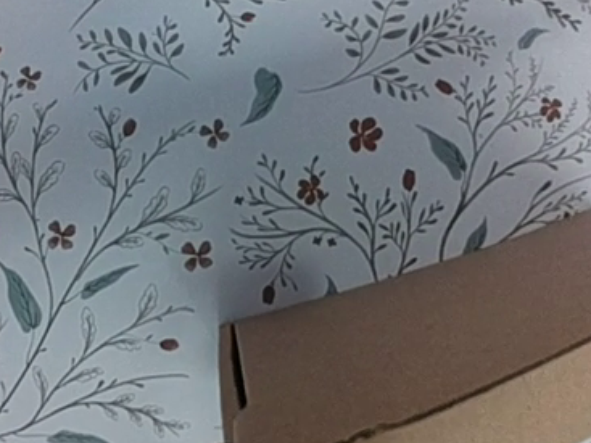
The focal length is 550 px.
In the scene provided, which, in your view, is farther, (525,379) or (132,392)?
(132,392)

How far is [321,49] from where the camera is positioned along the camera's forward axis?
0.25 meters

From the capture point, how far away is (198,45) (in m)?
0.24

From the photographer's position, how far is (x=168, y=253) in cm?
23.7

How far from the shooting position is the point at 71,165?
23.1 centimetres

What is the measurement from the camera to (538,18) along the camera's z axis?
0.864ft

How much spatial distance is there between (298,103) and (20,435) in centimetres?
20.5

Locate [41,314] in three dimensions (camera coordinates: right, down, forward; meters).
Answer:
(-0.114, 0.044, 0.229)

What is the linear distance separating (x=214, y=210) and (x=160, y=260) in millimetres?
33

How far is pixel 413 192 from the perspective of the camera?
9.91 inches

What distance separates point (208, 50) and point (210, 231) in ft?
0.27

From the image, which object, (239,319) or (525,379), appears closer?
(525,379)

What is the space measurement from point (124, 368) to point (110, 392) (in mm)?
14

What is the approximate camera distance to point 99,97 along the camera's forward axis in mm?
233

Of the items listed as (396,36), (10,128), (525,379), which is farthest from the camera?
(396,36)

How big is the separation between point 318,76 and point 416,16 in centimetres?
6.0

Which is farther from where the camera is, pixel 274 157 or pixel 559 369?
pixel 274 157

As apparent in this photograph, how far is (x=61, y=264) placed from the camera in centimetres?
23.0

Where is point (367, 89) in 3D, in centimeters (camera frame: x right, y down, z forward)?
(3.4, -6.1, 25.0)

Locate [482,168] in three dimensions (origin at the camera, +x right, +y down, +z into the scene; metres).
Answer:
(0.091, -0.025, 0.257)

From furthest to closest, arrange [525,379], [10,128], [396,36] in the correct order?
1. [396,36]
2. [10,128]
3. [525,379]

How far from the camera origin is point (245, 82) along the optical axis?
0.24 meters

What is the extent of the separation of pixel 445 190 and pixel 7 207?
0.670ft
